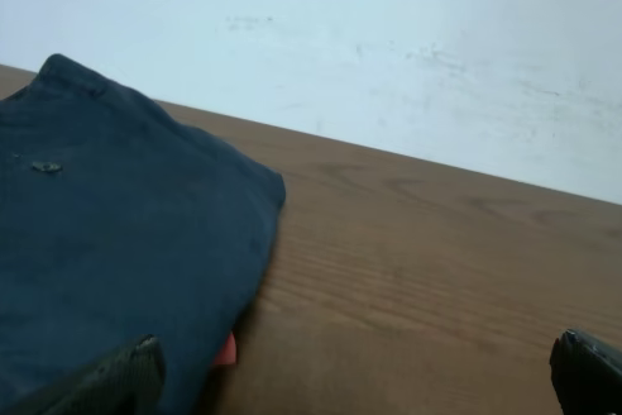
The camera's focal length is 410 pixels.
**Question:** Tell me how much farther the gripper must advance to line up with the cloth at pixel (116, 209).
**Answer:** 154 millimeters

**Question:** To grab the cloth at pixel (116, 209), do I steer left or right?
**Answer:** Left

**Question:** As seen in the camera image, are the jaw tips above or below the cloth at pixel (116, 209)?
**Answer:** Below

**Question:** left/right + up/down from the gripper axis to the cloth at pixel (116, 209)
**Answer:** Left: 149 millimeters and down: 39 millimeters

